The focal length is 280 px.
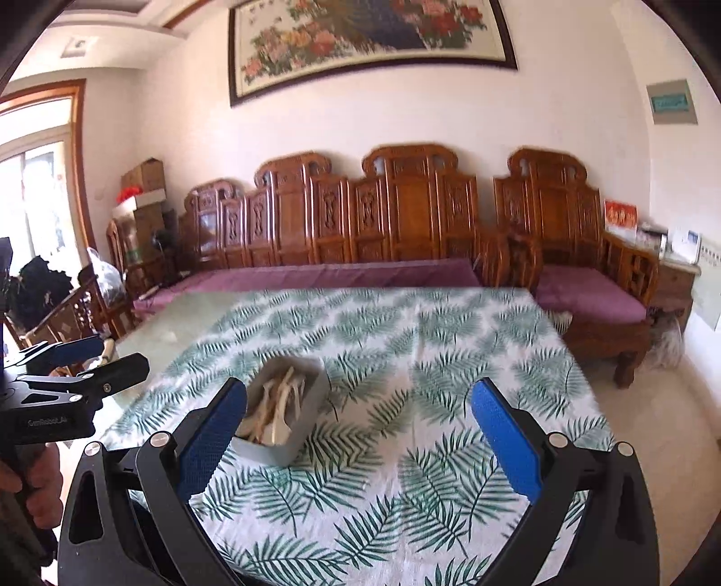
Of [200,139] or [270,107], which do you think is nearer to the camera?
[270,107]

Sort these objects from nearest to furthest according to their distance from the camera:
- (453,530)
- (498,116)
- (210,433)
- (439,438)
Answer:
(210,433), (453,530), (439,438), (498,116)

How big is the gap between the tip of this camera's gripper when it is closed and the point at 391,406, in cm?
34.9

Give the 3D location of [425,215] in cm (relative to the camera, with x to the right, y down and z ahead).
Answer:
(34.9, -46.9, 139.0)

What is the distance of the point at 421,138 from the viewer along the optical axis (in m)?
1.299

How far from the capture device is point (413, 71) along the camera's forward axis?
112.4cm

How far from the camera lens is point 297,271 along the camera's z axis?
59.39 inches

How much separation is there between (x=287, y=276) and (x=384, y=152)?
863mm

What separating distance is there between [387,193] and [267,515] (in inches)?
57.60

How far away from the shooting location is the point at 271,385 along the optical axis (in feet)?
1.582

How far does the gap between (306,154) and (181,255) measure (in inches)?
50.18

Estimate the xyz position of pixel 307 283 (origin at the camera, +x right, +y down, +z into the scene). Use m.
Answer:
(-0.251, -0.099, 1.325)

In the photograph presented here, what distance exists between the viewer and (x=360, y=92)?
1247 millimetres

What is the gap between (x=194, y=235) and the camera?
1.798 m

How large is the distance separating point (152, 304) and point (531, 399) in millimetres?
1811

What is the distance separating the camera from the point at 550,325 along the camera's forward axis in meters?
0.590

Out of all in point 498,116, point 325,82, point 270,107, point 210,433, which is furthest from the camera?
point 270,107

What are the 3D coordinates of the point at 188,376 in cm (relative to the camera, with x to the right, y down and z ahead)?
(-40.6, 17.2, 55.6)

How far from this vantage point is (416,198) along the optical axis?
1.381m

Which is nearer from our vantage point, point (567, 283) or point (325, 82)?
point (567, 283)

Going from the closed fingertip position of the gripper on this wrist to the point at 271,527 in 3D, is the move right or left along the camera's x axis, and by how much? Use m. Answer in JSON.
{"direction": "left", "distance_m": 0.114}

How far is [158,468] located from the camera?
53 millimetres

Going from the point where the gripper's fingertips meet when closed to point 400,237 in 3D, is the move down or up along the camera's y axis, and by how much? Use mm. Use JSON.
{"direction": "up", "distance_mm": 395}

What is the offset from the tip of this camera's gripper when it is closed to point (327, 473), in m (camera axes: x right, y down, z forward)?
(-0.046, 0.201, 0.209)

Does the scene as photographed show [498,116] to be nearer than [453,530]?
No

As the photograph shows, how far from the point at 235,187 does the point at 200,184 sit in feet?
1.185

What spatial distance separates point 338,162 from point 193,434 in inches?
64.50
